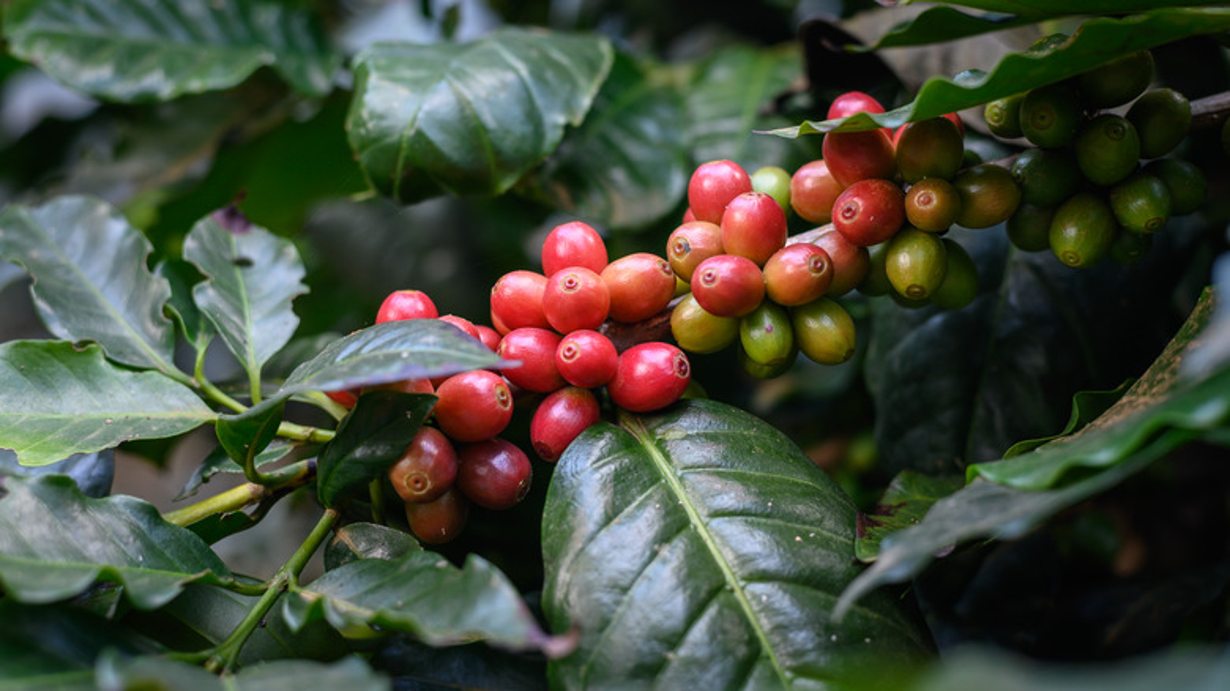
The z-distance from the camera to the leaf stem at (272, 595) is 18.0 centimetres.
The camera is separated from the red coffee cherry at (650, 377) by 19.3 centimetres.
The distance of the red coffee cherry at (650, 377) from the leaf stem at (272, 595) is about 7.8 centimetres.
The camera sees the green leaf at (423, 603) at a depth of 15.6 centimetres.
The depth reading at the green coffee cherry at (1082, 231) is 18.8 centimetres.
